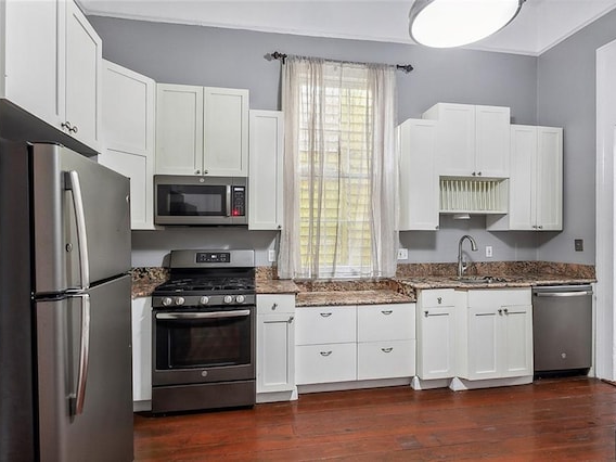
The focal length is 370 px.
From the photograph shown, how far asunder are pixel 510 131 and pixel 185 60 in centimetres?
312

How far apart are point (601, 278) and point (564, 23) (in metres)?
2.52

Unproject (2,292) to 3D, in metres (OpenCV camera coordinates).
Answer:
(-1.01, 0.20, 1.23)

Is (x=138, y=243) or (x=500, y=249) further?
(x=500, y=249)

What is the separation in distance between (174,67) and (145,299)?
208cm

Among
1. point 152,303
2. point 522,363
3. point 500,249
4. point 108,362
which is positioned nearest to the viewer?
point 108,362

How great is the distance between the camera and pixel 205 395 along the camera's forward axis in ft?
8.82

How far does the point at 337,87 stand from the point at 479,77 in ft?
5.25

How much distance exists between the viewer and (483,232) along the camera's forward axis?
3922 mm

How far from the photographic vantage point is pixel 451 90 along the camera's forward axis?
3839mm

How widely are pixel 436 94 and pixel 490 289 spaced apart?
6.59ft

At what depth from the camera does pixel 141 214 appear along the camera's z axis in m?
2.87

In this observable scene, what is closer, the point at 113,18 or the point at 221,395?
the point at 221,395

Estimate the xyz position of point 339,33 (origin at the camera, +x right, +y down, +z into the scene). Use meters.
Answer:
(0.31, -1.91, 3.58)

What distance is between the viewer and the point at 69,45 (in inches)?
72.3

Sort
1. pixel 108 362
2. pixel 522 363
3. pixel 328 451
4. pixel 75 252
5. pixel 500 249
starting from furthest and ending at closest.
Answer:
pixel 500 249
pixel 522 363
pixel 328 451
pixel 108 362
pixel 75 252

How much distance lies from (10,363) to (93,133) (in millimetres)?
1445

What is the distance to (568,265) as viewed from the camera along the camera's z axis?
3.66 meters

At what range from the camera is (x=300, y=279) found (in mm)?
3431

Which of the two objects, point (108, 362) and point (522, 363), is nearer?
point (108, 362)

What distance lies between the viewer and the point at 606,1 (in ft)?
10.8

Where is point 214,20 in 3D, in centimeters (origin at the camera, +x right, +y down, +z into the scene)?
(-86, -193, 339)

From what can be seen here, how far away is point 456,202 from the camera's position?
3.76 meters
